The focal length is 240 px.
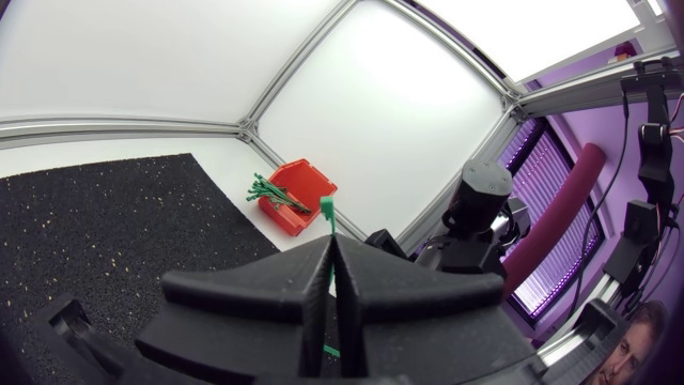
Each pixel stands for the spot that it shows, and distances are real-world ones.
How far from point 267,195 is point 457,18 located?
760 mm

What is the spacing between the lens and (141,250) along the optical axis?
25.2 cm

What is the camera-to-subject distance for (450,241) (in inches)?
8.51

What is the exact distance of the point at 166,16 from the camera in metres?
0.318

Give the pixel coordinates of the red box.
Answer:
(298,199)

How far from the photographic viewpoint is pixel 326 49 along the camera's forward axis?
80.8 centimetres

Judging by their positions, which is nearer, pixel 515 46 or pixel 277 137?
pixel 515 46

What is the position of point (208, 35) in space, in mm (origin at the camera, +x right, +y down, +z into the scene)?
(-295, -332, 458)

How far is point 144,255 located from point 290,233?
377 mm

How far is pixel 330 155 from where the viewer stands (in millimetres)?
855

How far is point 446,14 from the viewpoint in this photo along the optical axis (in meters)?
0.601

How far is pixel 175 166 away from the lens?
45.2 cm

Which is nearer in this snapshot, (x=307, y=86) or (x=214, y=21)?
(x=214, y=21)

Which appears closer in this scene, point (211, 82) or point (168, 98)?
point (168, 98)

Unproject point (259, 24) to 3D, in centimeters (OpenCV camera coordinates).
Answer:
(-20.4, -42.1, 56.4)

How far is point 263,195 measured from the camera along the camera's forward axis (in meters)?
0.479

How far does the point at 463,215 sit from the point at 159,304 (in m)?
0.365

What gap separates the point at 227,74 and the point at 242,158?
274 millimetres
